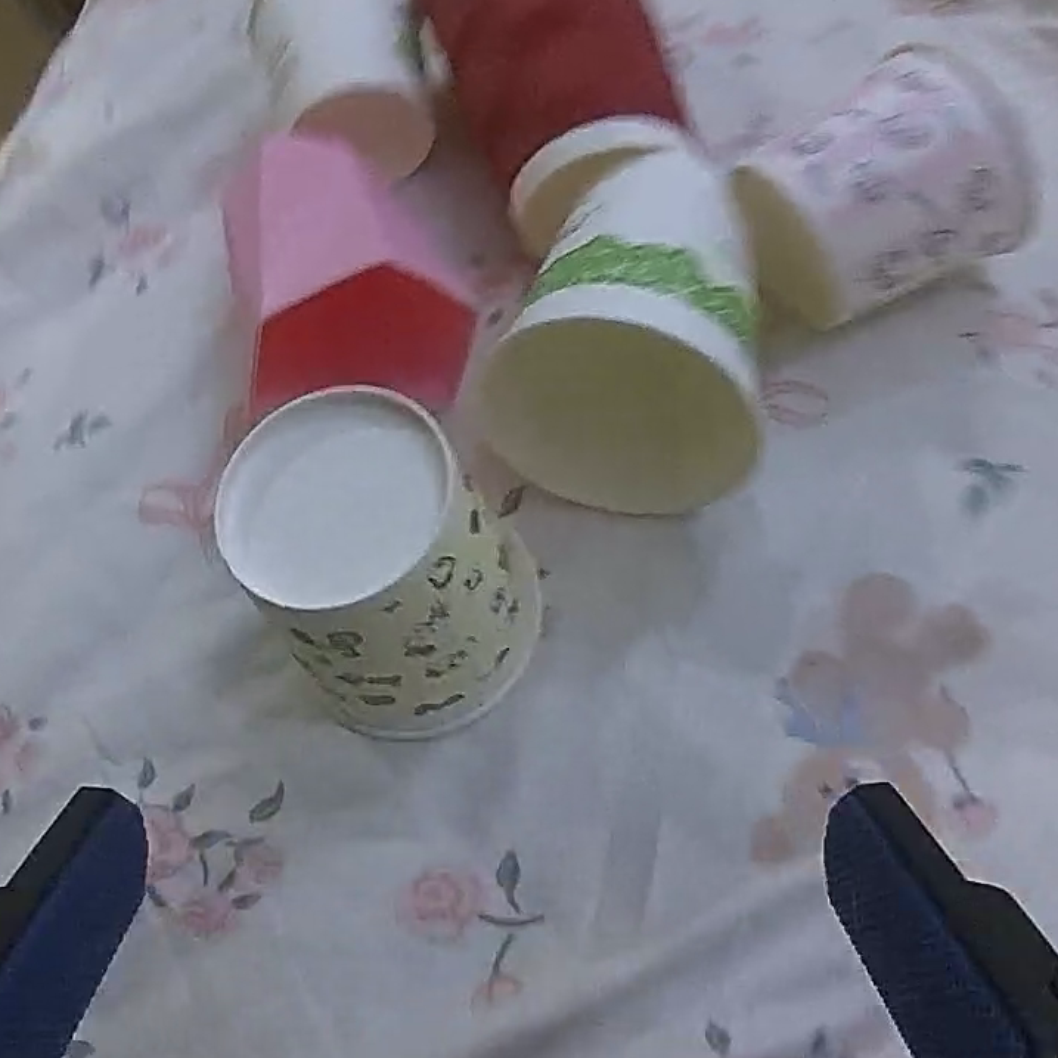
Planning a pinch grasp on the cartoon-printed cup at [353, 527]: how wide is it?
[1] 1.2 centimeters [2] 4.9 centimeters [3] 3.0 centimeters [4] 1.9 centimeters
2
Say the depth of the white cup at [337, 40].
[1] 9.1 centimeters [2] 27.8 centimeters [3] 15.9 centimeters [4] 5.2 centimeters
2
